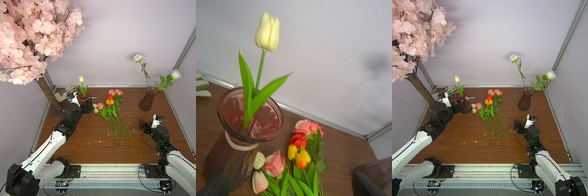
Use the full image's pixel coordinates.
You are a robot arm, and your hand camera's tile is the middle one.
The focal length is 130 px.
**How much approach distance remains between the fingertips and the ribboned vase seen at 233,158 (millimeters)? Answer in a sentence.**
The axial distance from the jaws to the ribboned vase seen at 233,158 is 96 mm.

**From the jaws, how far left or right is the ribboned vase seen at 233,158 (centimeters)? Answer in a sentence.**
The left-right offset of the ribboned vase seen at 233,158 with respect to the end effector is 9.6 cm left.

